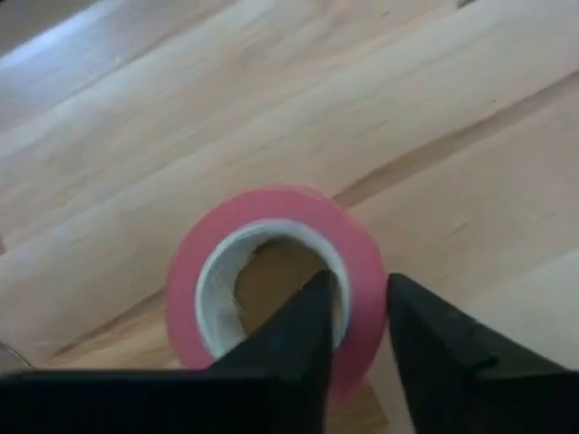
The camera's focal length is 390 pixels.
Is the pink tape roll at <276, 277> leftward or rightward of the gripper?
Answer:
Left.
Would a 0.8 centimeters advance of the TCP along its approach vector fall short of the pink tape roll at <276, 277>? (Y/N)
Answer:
Y.
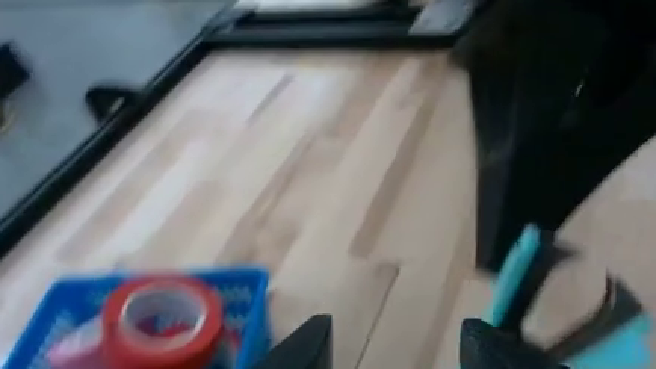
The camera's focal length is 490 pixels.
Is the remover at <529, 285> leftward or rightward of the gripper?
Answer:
Right.
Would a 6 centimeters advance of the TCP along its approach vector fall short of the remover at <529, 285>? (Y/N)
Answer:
N.
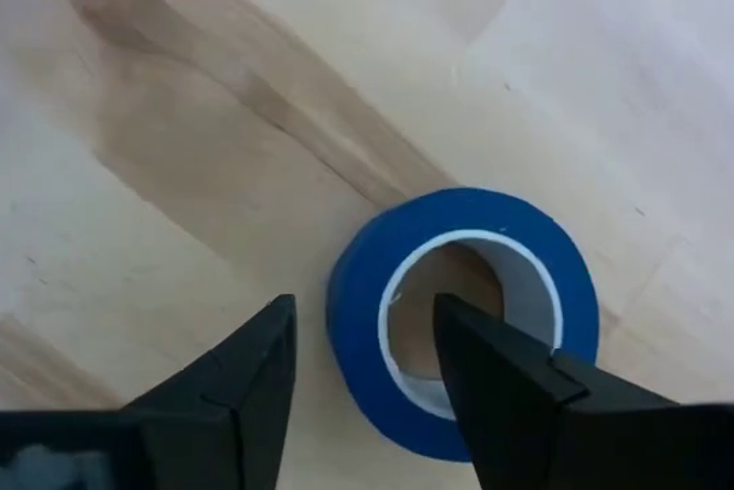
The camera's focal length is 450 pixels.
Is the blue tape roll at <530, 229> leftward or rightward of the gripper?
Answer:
Right.
